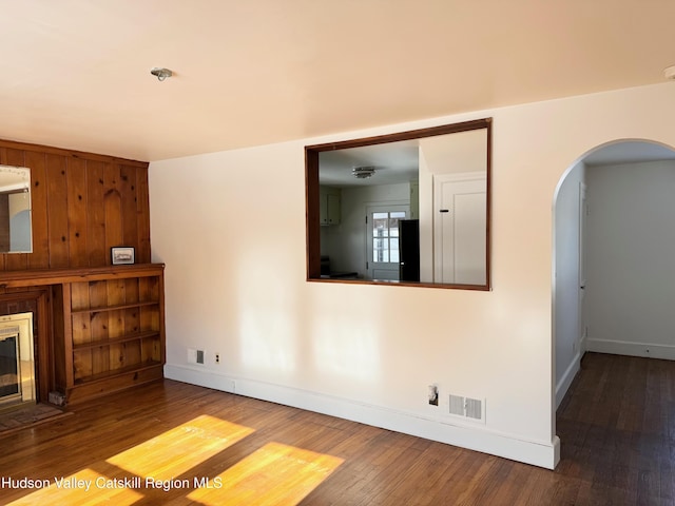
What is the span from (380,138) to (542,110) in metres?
1.18

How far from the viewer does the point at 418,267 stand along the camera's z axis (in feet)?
15.8

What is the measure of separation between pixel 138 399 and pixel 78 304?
108 cm

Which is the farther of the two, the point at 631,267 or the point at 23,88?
the point at 631,267

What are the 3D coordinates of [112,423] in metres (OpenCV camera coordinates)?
(-1.86, 1.41, 3.71)

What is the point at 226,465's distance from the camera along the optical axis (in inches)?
117

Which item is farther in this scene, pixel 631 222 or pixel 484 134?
pixel 631 222

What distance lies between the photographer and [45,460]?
3072 millimetres

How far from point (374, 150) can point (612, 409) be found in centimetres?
310

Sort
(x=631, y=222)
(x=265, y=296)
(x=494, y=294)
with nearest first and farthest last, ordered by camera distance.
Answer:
1. (x=494, y=294)
2. (x=265, y=296)
3. (x=631, y=222)

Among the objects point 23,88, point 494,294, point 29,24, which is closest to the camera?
point 29,24

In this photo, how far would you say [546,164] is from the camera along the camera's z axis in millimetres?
2865

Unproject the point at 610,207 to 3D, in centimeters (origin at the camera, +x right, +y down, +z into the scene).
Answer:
(343, -58, 565)

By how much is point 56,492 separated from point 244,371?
1871 mm

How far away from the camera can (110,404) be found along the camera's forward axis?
416cm

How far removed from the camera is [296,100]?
2.79 meters

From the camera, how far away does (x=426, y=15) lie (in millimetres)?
1727

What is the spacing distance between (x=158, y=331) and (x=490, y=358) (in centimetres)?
353

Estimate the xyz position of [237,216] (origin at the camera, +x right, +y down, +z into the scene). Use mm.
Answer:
(-959, -350, 4320)

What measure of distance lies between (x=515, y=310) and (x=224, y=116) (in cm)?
238

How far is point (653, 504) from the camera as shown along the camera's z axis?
2.49 m

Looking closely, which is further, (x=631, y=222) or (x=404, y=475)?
(x=631, y=222)

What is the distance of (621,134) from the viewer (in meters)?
2.64
